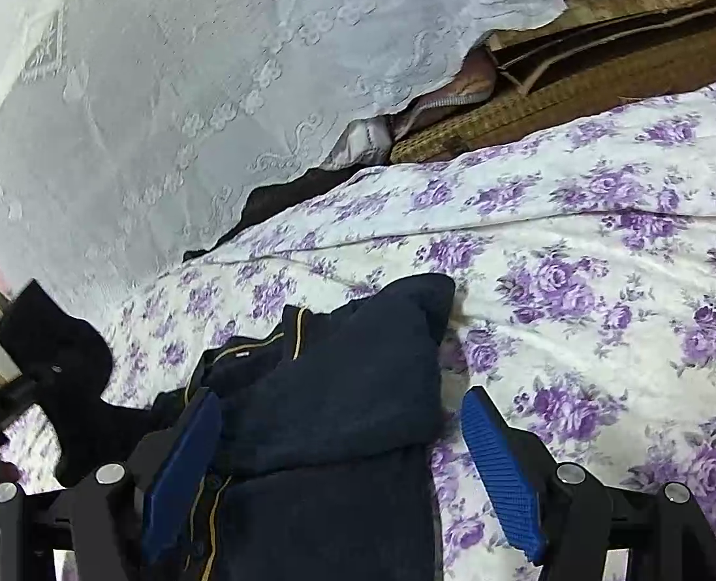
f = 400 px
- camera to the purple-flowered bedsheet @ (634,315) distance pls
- 190 millimetres.
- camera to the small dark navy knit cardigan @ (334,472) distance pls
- 229 millimetres.
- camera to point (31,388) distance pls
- 188 millimetres.
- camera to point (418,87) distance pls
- 453 millimetres.
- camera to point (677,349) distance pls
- 160 millimetres.
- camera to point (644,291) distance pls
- 193 millimetres.
